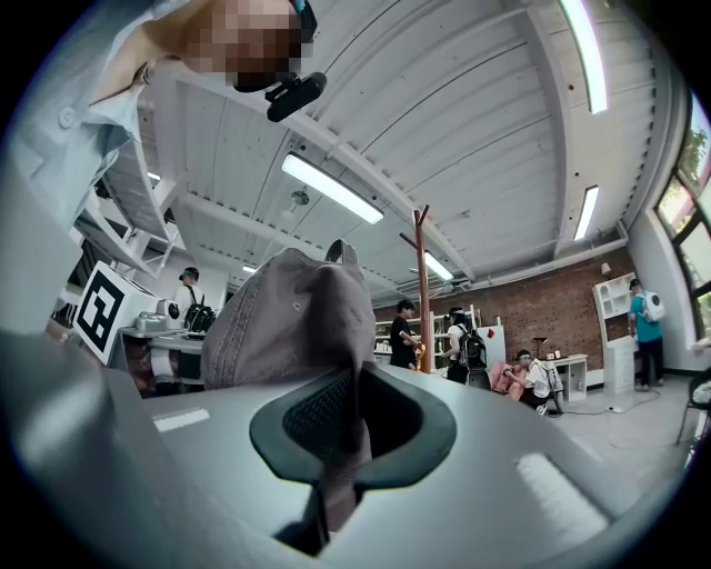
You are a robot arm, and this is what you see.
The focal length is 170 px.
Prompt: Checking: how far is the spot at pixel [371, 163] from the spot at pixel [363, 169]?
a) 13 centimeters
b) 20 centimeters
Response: b

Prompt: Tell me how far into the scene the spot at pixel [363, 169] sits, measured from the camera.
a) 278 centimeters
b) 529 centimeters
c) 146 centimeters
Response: c

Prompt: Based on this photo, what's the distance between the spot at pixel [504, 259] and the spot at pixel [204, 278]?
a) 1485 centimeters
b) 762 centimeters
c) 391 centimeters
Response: b

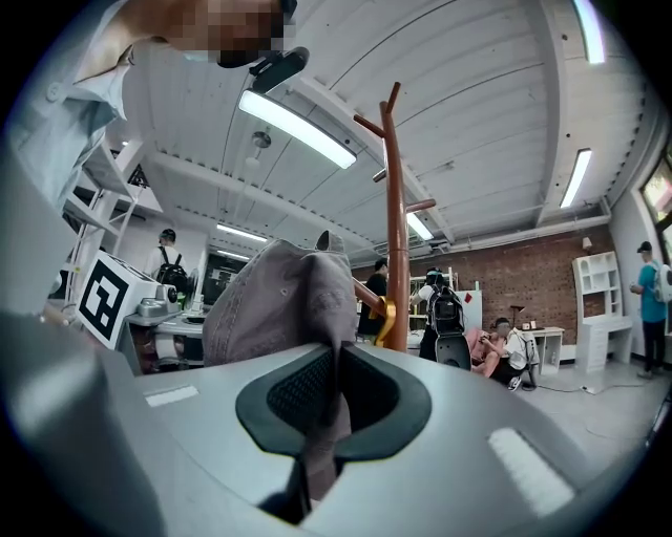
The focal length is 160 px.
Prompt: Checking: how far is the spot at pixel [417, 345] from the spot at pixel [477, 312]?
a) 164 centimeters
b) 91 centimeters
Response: a

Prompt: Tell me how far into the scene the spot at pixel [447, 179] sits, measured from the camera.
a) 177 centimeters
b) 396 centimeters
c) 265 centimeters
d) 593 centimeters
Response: a

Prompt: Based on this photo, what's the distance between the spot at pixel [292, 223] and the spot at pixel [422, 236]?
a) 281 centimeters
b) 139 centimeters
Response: a

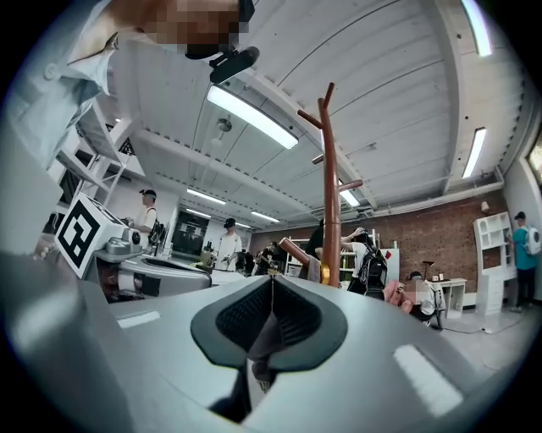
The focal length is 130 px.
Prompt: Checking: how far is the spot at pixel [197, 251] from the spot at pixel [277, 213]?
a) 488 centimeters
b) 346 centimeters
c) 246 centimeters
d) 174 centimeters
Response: b

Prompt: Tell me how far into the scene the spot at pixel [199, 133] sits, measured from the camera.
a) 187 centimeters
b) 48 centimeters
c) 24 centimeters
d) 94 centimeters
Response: a

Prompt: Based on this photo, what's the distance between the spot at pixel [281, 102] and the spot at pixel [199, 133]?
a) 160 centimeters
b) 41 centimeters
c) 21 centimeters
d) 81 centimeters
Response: a

